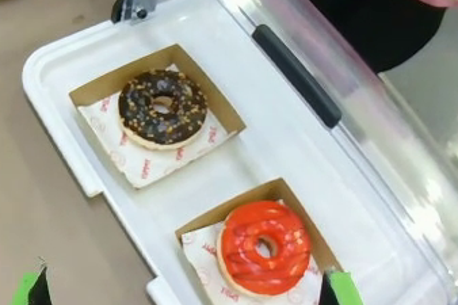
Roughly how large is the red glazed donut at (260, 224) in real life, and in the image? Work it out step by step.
Actual size ≈ 9.0 cm
Endpoints: (263, 201), (263, 294)
Apparent size = 294 − 201 = 93 px
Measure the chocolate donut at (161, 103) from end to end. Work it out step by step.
Actual size ≈ 9.2 cm
Endpoints: (118, 109), (206, 109)
Apparent size = 206 − 118 = 88 px
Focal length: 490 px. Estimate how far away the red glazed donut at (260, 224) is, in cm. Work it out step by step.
Depth = focal length × actual size ÷ apparent size = 490 × 9.0 ÷ 93 = 47.4 cm
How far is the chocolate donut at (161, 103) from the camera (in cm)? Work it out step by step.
Depth = focal length × actual size ÷ apparent size = 490 × 9.2 ÷ 88 = 51.2 cm
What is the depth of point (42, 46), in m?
0.558
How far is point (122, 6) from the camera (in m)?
0.533
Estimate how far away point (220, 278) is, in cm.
45.1
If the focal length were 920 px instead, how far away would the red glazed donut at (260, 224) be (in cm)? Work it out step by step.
Depth = focal length × actual size ÷ apparent size = 920 × 9.0 ÷ 93 = 89.0 cm
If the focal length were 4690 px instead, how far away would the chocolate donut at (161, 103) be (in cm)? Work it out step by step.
Depth = focal length × actual size ÷ apparent size = 4690 × 9.2 ÷ 88 = 490.3 cm
